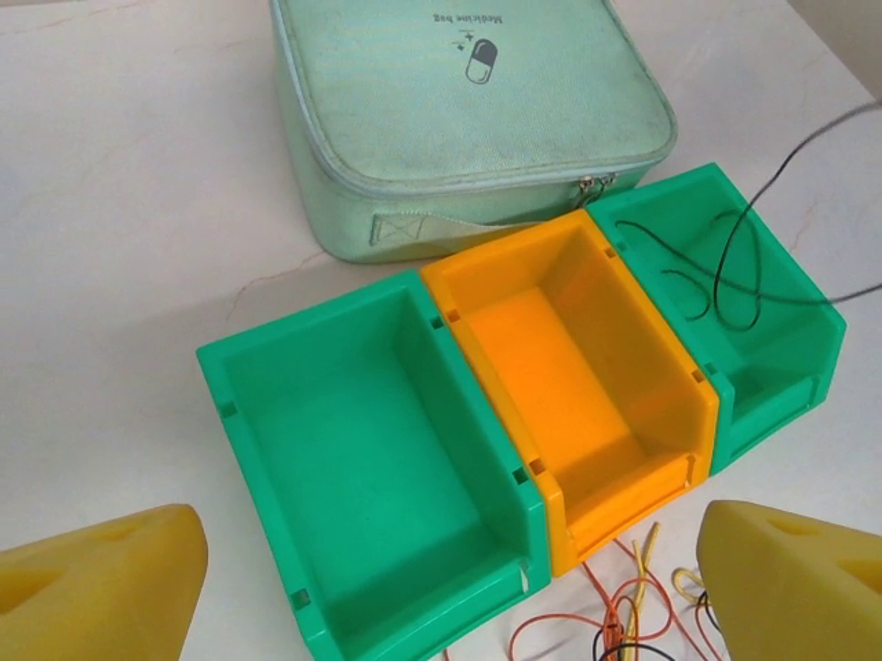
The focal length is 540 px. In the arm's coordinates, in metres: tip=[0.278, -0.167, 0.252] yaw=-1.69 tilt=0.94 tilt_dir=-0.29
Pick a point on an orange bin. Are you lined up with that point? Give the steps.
Orange bin: pixel (573, 361)
Going straight down, the gripper lands at: (360, 581)
Error right in the image ≈ 0.139 m
Error up in the image ≈ 0.140 m
Image right, in the arm's axes = (cos(yaw), sin(yaw)) = (cos(-1.69), sin(-1.69)) = (-0.119, -0.993)
Image up, in the arm's axes = (-sin(yaw), cos(yaw)) = (0.993, -0.119)
Move = error right × image right + error up × image up = 0.139 × (-0.119, -0.993) + 0.140 × (0.993, -0.119) = (0.122, -0.155) m
New position = tip + move = (0.278, -0.167) + (0.122, -0.155) = (0.400, -0.322) m
Length of the move = √(0.122² + (-0.155)²) = 0.197 m
Lined up (within 0.02 m)? 0.197 ≥ 0.02, so no
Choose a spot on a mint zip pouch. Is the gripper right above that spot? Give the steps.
Mint zip pouch: pixel (455, 110)
Going straight down, the gripper lands at: (360, 581)
Error right in the image ≈ 0.038 m
Error up in the image ≈ 0.266 m
Image right, in the arm's axes = (cos(yaw), sin(yaw)) = (cos(-1.69), sin(-1.69)) = (-0.119, -0.993)
Image up, in the arm's axes = (-sin(yaw), cos(yaw)) = (0.993, -0.119)
Move = error right × image right + error up × image up = 0.038 × (-0.119, -0.993) + 0.266 × (0.993, -0.119) = (0.260, -0.069) m
New position = tip + move = (0.278, -0.167) + (0.260, -0.069) = (0.538, -0.236) m
Length of the move = √(0.260² + (-0.069)²) = 0.269 m
Lined up (within 0.02 m)? 0.269 ≥ 0.02, so no
